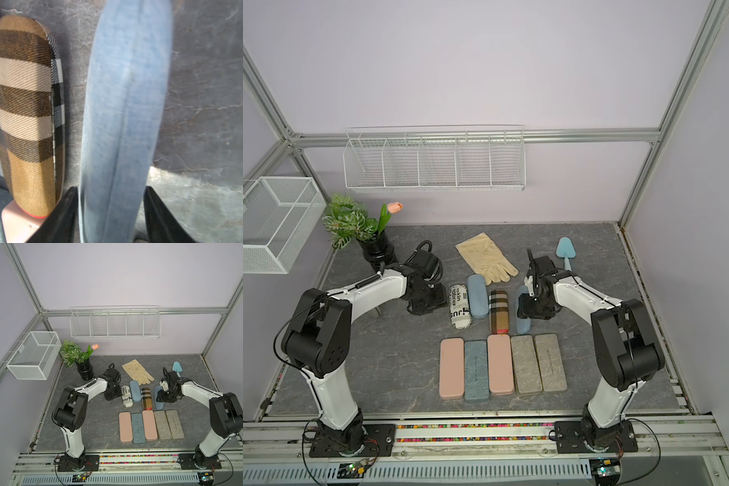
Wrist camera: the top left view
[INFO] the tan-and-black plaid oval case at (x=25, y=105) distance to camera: 8.9 cm
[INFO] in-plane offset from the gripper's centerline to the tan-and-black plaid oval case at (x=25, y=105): 5.5 cm to the left / 5.5 cm up
